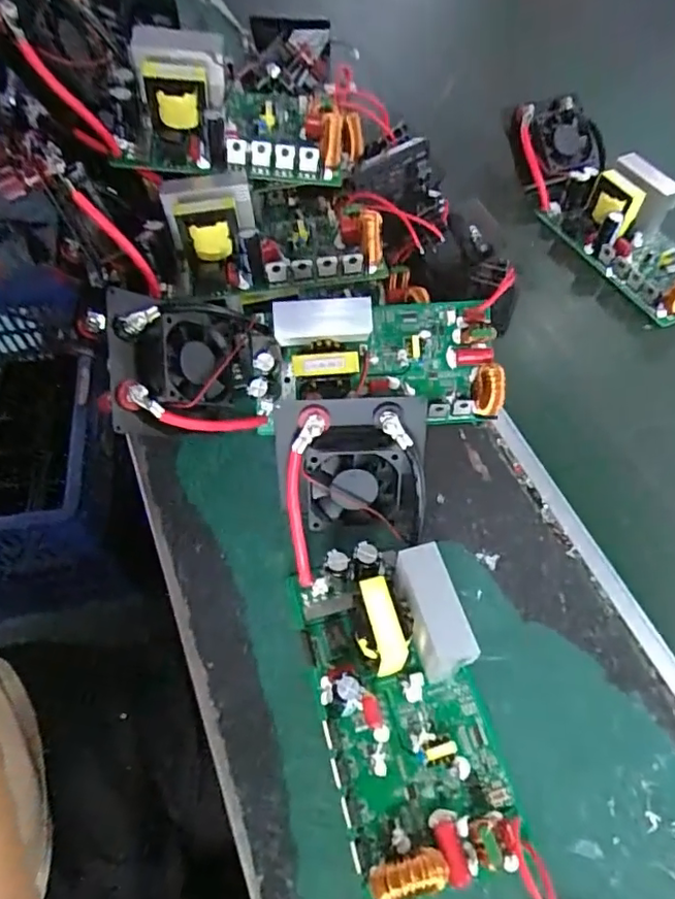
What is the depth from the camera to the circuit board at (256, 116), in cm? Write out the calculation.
Edges: (136, 98), (358, 114)
Physical size across the view ≈ 18.8 cm
Apparent size = sqrt((358 - 136)^2 + (114 - 98)^2) = 223 px
Focal length ≈ 590 px
Distance from the camera = focal length * physical size / apparent size = 590 * 18.8 / 223 = 49.7 cm
